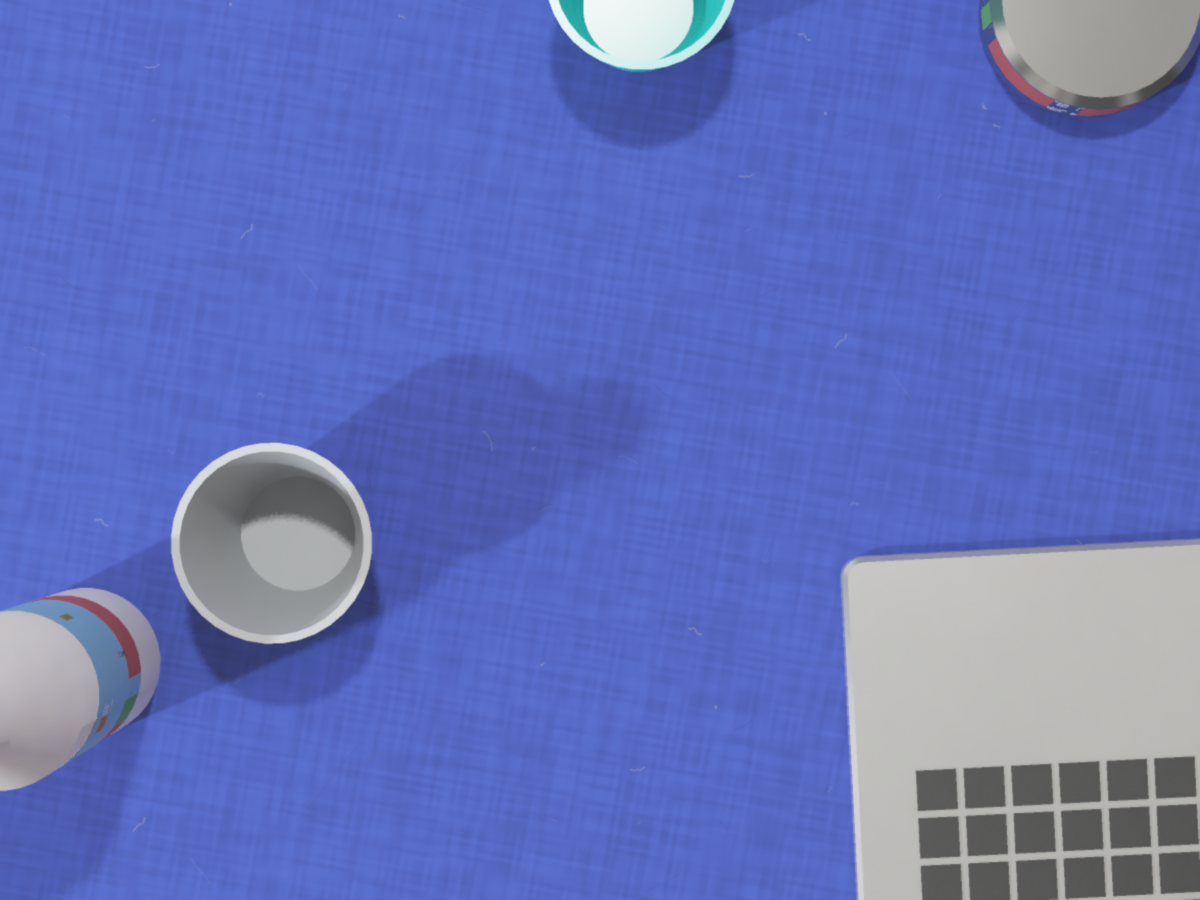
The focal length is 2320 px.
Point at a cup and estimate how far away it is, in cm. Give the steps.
Location: (271, 543)
Endpoints: (271, 443), (271, 642)
Apparent size = 642 - 443 = 199 px
Actual size ≈ 7.3 cm
Depth = focal length * actual size / apparent size = 2320 * 7.3 / 199 = 85.1 cm
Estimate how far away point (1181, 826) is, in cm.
92.3
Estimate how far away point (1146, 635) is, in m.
0.923
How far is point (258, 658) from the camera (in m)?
0.935
